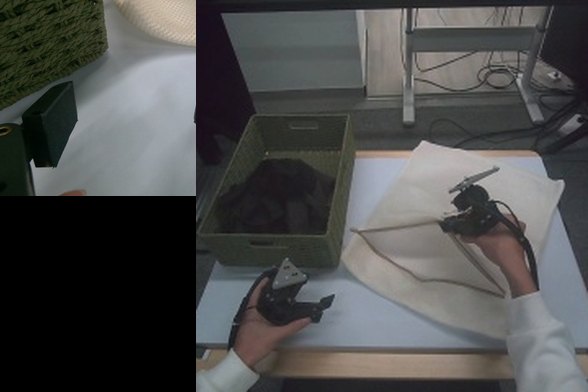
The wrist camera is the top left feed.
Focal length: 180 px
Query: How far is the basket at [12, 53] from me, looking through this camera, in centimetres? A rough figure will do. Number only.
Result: 11
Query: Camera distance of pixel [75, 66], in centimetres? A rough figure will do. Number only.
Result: 15
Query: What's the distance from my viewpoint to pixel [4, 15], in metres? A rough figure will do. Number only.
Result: 0.10
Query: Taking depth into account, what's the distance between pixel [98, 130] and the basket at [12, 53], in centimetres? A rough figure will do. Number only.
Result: 7
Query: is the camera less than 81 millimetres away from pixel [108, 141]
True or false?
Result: false
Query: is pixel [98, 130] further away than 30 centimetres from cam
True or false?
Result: false
